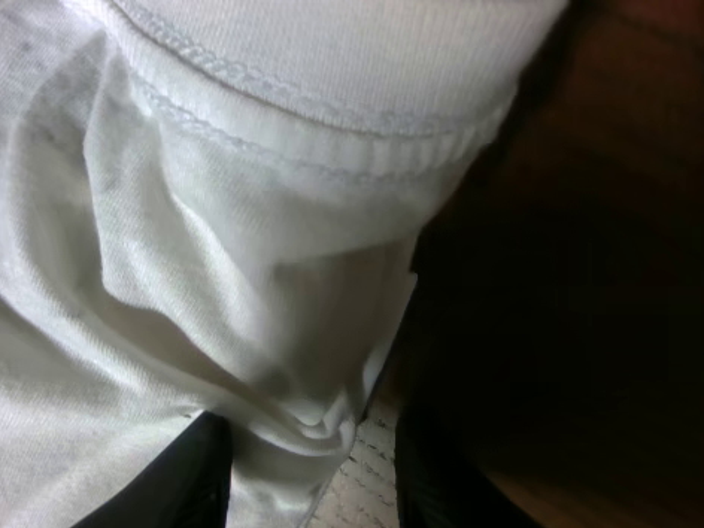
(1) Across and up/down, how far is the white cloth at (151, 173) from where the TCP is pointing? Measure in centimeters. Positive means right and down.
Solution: (-3.2, -4.8)
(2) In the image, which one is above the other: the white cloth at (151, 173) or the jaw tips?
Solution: the white cloth at (151, 173)
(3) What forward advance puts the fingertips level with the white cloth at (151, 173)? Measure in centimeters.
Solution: 2.1
